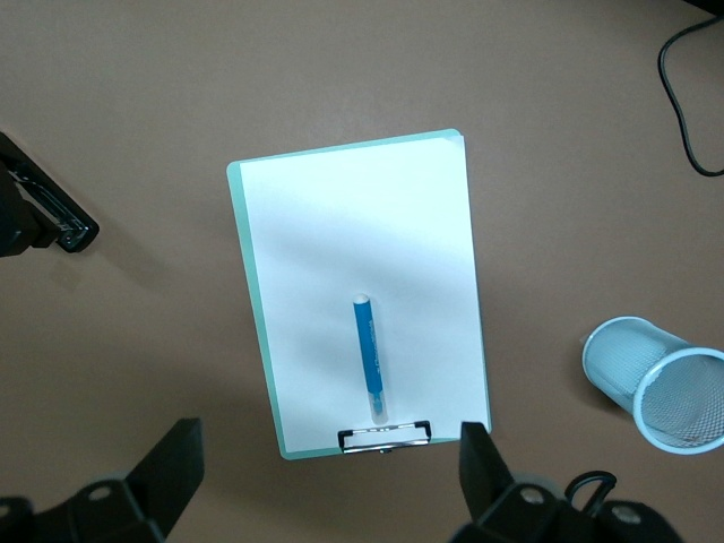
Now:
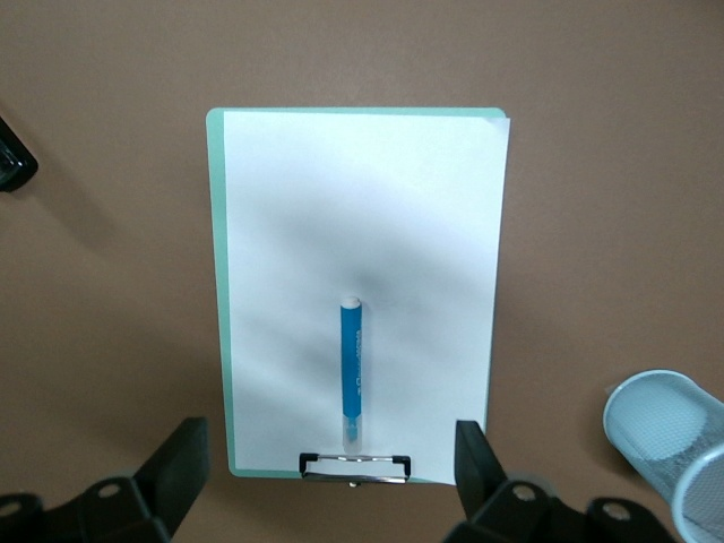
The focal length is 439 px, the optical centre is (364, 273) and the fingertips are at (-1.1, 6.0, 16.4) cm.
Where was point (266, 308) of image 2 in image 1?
[293, 314]
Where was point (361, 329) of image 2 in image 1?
[373, 319]
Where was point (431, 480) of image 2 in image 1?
[449, 438]
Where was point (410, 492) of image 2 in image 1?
[433, 451]
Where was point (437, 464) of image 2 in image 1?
[452, 423]
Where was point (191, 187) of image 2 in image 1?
[222, 226]
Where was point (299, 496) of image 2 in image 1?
[342, 469]
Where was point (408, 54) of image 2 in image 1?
[377, 98]
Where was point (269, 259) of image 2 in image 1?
[290, 274]
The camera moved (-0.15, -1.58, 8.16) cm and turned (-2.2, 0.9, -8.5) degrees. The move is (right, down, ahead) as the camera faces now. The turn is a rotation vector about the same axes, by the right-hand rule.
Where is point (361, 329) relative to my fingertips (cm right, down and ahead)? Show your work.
Match in image 1: (373, 319)
Lens distortion: small
Without the rotation = (373, 319) rotated by (2.2, -0.9, 8.5) degrees = (360, 302)
Parallax in y = 302 − 329 = -27 px
Pixels from centre = 302 − 273 = 29 px
Depth = (focal length × move down − pixels from centre × move ahead) ÷ parallax = (439 × (-1.58) − 29 × 8.16) ÷ (-27) = (-693.62 − 236.64) ÷ (-27) = -930.26 ÷ (-27) = 34.5 cm
Right of the camera = (x − centre x) × depth ÷ focal length = (361 − 364) × 34.5 ÷ 439 = -0.2 cm
Down from the camera = (y − centre y) × depth ÷ focal length = (329 − 273) × 34.5 ÷ 439 = 4.4 cm
Offset = (right, down, depth) − fingertips = (-0.2, 4.4, 34.5) − (-1.1, 6.0, 16.4) = (0.9, -1.6, 18.1) cm
Between the fingers? no
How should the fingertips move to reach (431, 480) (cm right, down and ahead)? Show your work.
Match in image 1: (449, 438)
Lens distortion: small
Without the rotation = (449, 438) rotated by (2.2, -0.9, 8.5) degrees = (417, 429)
Parallax in y = 429 − 480 = -51 px
Pixels from centre = 429 − 273 = 156 px
Depth = (focal length × move down − pixels from centre × move ahead) ÷ parallax = (439 × (-1.58) − 156 × 8.16) ÷ (-51) = (-693.62 − 1272.96) ÷ (-51) = -1966.58 ÷ (-51) = 38.6 cm
Right of the camera = (x − centre x) × depth ÷ focal length = (431 − 364) × 38.6 ÷ 439 = 5.9 cm
Down from the camera = (y − centre y) × depth ÷ focal length = (480 − 273) × 38.6 ÷ 439 = 18.2 cm
Offset = (right, down, depth) − fingertips = (5.9, 18.2, 38.6) − (-1.1, 6.0, 16.4) = (7.0, 12.2, 22.2) cm
Between the fingers? no
